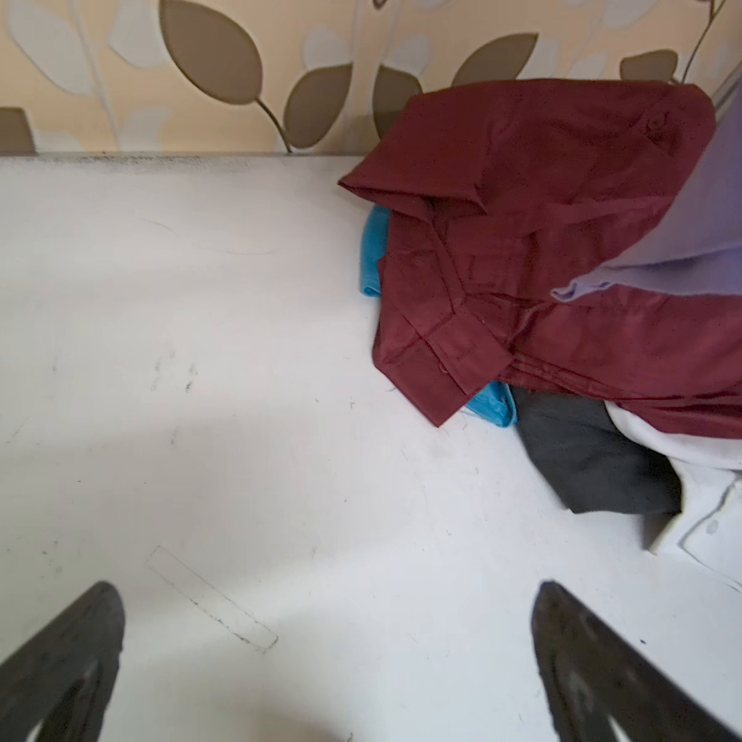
- Is the target, the dark red garment near (526, 176), left or right of where the fingers are?
- right
- how far forward must the claw go to be level with the dark red garment near (526, 176)
- 0.334m
- The cloth near (493, 405) sideways from the fingers: how far?
- right by 0.139m
- How far should I advance the hand so its fingertips are level with the cloth near (493, 405)?
- 0.230m
- quick one: wrist camera frame, up or down for the fingers to point at the dark red garment near (526, 176)
- up
